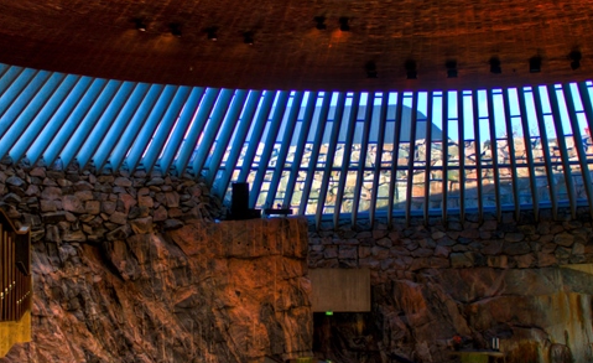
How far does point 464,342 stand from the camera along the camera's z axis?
71.3 feet

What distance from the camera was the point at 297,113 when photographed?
62.3ft

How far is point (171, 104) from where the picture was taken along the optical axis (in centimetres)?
1788

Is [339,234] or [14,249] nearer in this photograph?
[14,249]

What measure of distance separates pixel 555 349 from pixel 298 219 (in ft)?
24.8

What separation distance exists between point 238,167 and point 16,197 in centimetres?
561

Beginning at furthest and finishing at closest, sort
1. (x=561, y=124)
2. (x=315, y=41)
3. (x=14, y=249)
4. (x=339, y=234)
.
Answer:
(x=339, y=234), (x=561, y=124), (x=14, y=249), (x=315, y=41)

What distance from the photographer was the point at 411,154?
808 inches

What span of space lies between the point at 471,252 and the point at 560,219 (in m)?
2.44

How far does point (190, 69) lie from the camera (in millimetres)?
12053

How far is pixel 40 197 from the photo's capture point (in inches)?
712

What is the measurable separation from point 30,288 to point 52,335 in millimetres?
4166

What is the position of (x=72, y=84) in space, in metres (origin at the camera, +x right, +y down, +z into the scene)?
(-4.37, -1.89, 15.80)

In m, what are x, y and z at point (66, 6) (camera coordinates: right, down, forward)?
(-2.60, -1.97, 9.16)

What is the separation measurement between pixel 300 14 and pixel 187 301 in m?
10.7

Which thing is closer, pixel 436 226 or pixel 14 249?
pixel 14 249

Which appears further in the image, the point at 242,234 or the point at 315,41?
the point at 242,234

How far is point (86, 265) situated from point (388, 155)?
805 cm

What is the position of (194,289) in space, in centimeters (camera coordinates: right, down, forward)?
(-241, 255, 1919)

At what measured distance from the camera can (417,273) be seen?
73.9 feet

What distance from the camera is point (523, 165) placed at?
20569 millimetres

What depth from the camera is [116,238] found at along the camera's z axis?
18.8 metres

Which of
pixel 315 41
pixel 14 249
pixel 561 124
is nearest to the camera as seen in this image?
pixel 315 41
